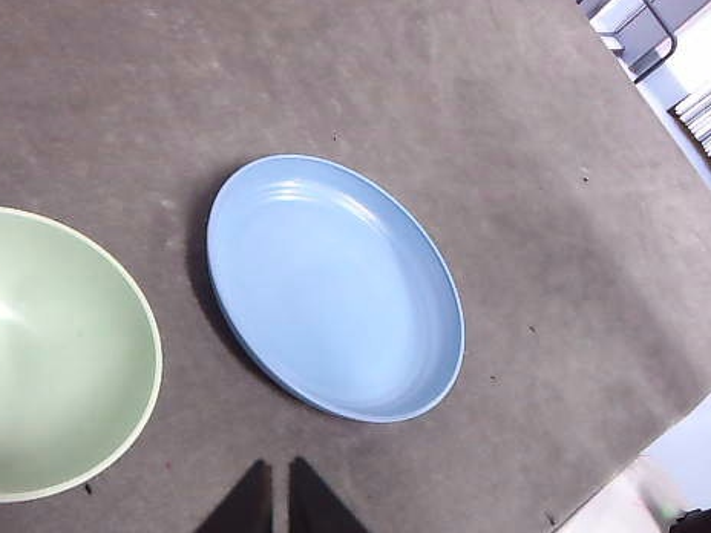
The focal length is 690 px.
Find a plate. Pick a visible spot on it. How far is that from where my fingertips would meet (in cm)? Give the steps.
Where the fingertips would meet: pixel (286, 480), depth ≈ 12.3 cm
Plate: pixel (336, 290), depth ≈ 48.0 cm
Ahead = object depth - fingertip depth = 48.0 - 12.3 = 35.7 cm
Right of the fingertips ≈ 3.7 cm
Down from the fingertips ≈ -4.6 cm
Total distance = sqrt(ahead^2 + right^2 + down^2) = sqrt(35.7^2 + 3.7^2 + (-4.6)^2) = 36.2 cm
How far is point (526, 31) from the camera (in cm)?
86.7
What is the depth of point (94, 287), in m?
0.35
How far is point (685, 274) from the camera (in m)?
0.77
